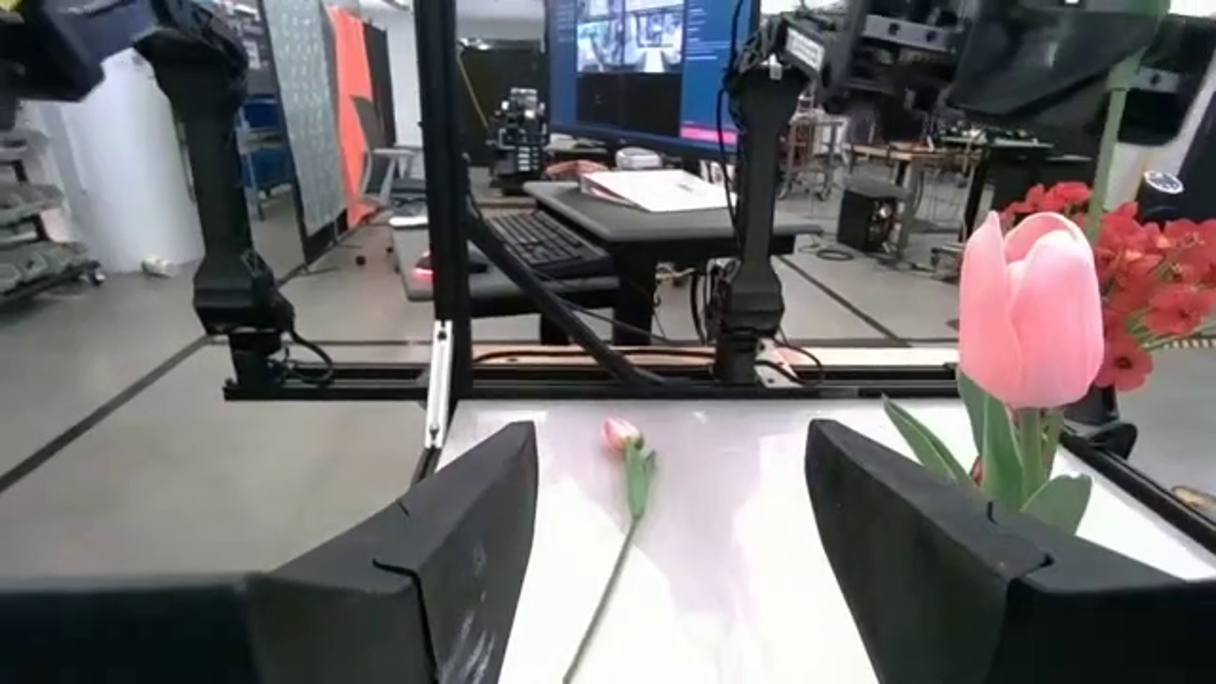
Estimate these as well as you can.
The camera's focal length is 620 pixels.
Someone directly behind the camera, looking where it looks, wants to face the pink bloom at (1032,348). Should they turn left or right?
1) right 2) left
-> 1)
Would it be wrong to say the pink bloom is in the right half of the picture?
1) yes 2) no
-> 2)
